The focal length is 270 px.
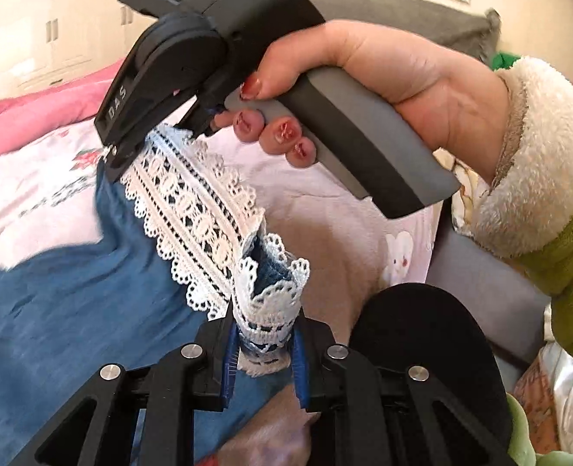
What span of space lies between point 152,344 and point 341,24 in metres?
0.214

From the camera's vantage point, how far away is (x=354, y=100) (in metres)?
0.115

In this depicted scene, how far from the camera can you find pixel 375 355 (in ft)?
0.560

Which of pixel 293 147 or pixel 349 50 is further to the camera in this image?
pixel 293 147

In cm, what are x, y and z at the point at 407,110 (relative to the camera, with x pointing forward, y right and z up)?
(11.3, 6.1, 6.0)

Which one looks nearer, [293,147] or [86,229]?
[293,147]

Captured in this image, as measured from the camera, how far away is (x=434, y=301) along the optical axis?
20.1 centimetres

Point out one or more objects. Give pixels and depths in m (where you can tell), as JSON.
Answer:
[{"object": "black round seat", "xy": [420, 343], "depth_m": 0.173}, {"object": "white lace hem", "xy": [194, 204]}, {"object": "green fleece sleeve", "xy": [567, 239]}]

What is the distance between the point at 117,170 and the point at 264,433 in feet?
0.762

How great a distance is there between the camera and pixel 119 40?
175.8 centimetres

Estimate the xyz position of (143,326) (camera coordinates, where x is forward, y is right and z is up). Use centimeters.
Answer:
(15.8, -9.7, -6.4)

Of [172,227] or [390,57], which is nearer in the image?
[390,57]

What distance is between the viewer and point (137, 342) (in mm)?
147

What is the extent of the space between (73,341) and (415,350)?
247mm

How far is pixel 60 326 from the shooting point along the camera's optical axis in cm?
13.5

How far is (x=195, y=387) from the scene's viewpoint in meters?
0.066

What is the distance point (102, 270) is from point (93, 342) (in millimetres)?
74

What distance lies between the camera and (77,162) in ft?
1.158
